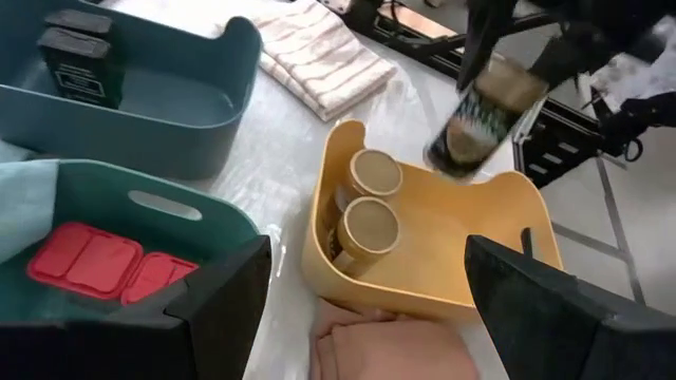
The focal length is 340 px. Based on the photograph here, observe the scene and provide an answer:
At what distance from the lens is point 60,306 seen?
0.980ft

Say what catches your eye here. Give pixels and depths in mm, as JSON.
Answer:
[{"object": "green bin", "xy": [158, 201], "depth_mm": 295}, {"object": "tan round jar", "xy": [486, 116], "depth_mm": 288}]

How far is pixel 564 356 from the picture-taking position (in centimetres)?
6.6

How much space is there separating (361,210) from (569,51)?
0.219 metres

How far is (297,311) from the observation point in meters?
0.373

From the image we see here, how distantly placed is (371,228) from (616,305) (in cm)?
26.3

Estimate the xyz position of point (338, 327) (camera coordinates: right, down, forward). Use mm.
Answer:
(-2, 137, 346)

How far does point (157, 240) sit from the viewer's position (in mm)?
334

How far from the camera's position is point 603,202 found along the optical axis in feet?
7.712

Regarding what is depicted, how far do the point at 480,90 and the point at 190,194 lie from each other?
252 mm

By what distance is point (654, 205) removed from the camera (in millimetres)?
2346

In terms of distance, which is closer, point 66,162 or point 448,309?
point 66,162

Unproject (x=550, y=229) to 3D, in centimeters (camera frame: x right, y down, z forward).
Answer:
(24.1, 4.2, 38.9)

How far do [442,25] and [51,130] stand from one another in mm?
764

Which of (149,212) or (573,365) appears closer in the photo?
(573,365)

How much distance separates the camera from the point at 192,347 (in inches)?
2.38

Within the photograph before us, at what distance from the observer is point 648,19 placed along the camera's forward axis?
0.713ft

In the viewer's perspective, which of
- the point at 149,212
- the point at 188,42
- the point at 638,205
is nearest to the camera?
the point at 149,212
